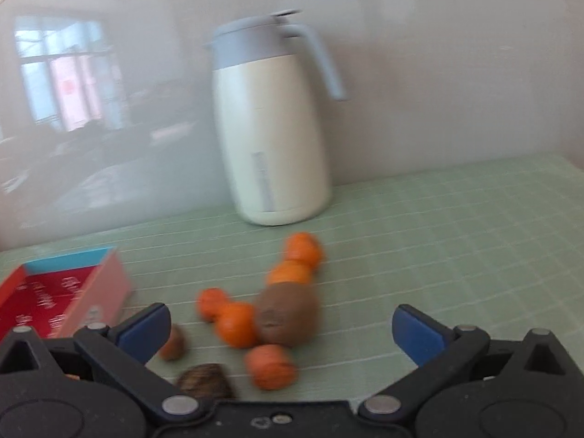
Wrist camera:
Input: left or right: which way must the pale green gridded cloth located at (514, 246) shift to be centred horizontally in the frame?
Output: left
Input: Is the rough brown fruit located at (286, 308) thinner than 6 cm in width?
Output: yes
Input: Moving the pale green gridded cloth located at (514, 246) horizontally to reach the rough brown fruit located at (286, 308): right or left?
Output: left
